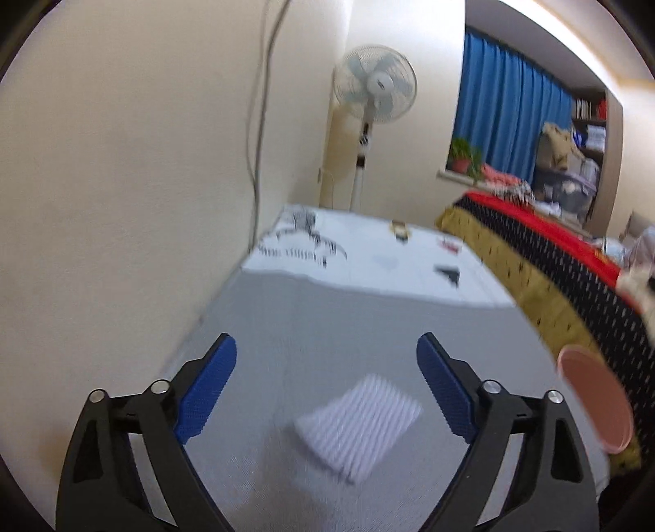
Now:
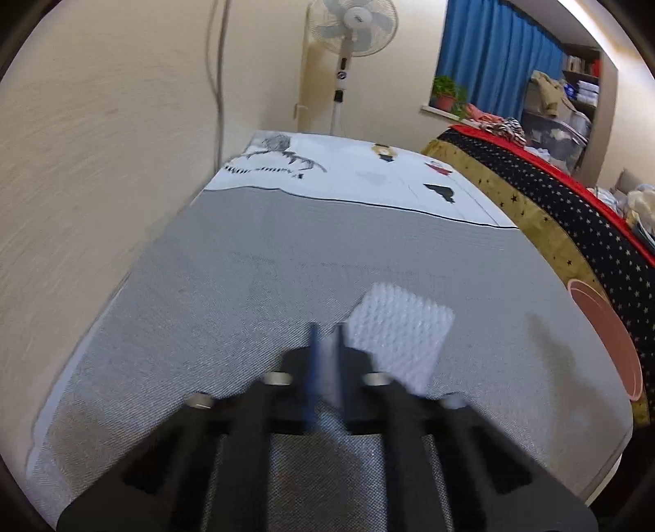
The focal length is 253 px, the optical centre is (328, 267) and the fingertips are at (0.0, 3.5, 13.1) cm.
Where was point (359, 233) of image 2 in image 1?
[370, 323]
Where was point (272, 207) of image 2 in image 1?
[299, 295]
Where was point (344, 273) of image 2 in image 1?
[355, 360]
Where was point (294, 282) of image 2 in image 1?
[313, 369]
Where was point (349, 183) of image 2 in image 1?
[366, 270]
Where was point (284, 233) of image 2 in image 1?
[309, 322]
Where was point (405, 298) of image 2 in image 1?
[388, 389]
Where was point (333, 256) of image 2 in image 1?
[346, 346]
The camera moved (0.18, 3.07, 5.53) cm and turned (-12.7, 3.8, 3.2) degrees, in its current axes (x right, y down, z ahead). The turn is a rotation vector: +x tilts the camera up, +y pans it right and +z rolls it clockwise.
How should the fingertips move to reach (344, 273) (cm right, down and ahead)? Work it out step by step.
Match in image 1: (355, 360)
Lens distortion: too large to triangulate
Depth ≈ 18.8 cm
Right of the camera = (x − centre x) × depth / focal length = (344 − 328) × 18.8 / 253 = 1.2 cm
Down from the camera = (y − centre y) × depth / focal length = (273 − 267) × 18.8 / 253 = 0.4 cm
From the fingertips = (right, down, depth) − fingertips = (1.2, 0.4, 18.8) − (0.0, 3.5, 13.1) = (1.2, -3.1, 5.7) cm
Would closing now pinch that exact spot? no
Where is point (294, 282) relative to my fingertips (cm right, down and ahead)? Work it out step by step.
Match in image 1: (313, 369)
Lens distortion: too large to triangulate
Depth ≈ 17.3 cm
Right of the camera = (x − centre x) × depth / focal length = (294 − 328) × 17.3 / 253 = -2.3 cm
Down from the camera = (y − centre y) × depth / focal length = (282 − 267) × 17.3 / 253 = 1.0 cm
From the fingertips = (right, down, depth) − fingertips = (-2.3, 1.0, 17.3) − (0.0, 3.5, 13.1) = (-2.3, -2.5, 4.2) cm
Would closing now pinch that exact spot? no
